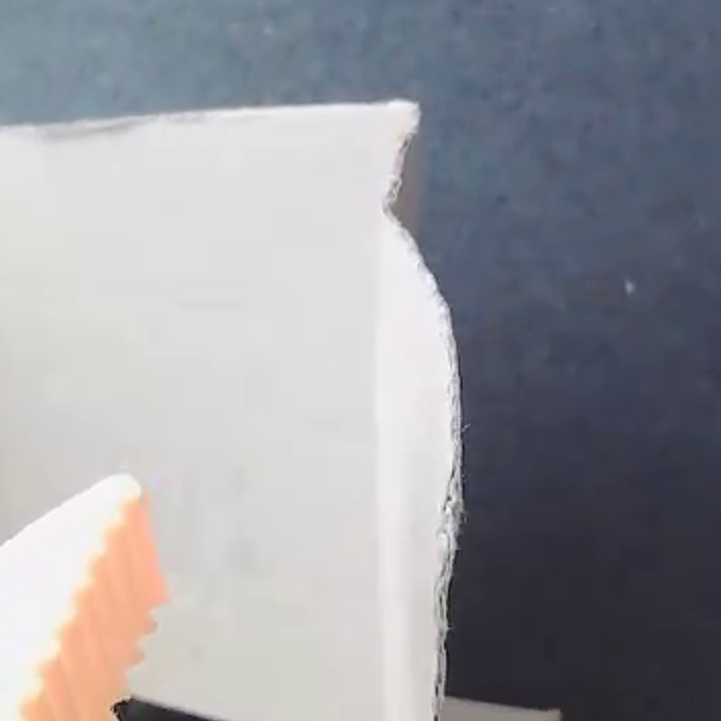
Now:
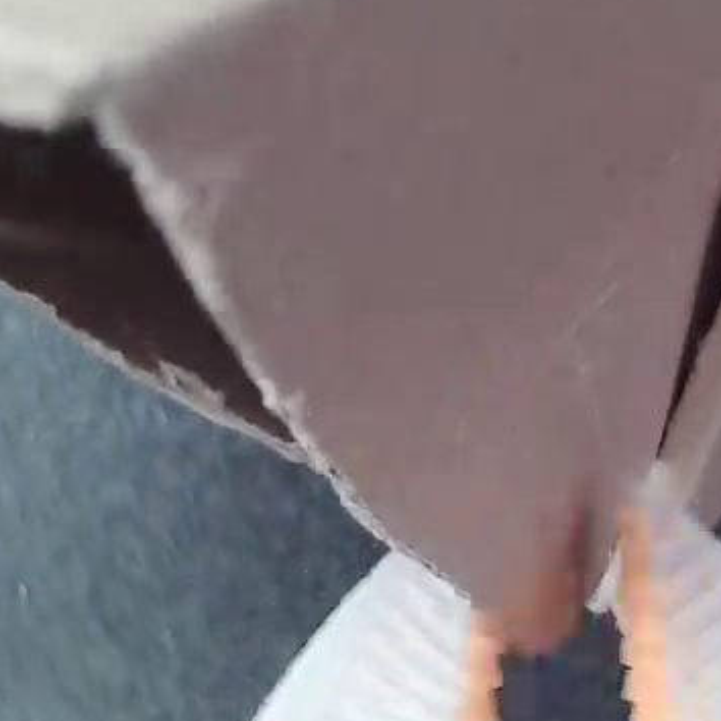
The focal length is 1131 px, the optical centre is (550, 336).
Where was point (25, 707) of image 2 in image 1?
out of view
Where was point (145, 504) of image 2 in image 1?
out of view
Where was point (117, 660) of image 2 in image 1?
out of view
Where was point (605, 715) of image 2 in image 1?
out of view
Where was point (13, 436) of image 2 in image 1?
out of view
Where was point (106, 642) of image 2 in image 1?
out of view
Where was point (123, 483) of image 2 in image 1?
out of view
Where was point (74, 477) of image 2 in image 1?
out of view
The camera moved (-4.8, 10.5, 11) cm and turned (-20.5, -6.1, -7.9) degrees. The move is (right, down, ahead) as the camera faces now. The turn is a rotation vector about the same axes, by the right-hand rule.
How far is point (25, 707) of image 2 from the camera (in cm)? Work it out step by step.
Match in image 1: out of view, so can't triangulate
Depth ≈ 30.3 cm
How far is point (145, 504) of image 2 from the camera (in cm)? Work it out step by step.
Match in image 1: out of view, so can't triangulate
Depth ≈ 27.4 cm
